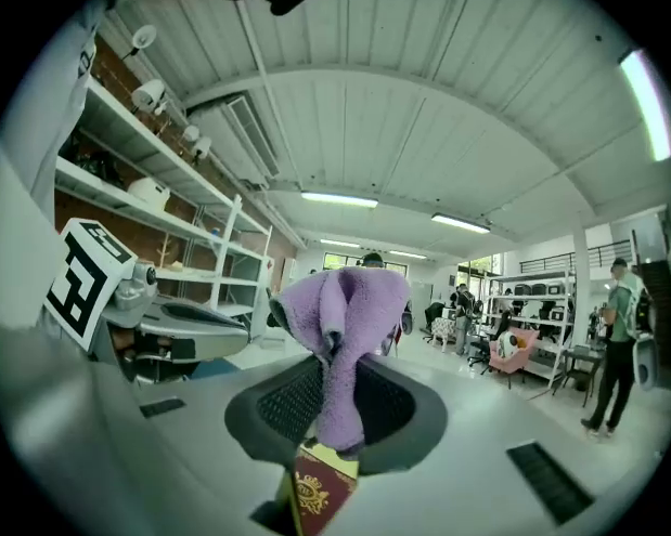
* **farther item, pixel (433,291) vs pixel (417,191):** pixel (433,291)
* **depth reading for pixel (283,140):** 179 cm
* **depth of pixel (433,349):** 339 cm
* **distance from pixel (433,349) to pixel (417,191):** 360 cm
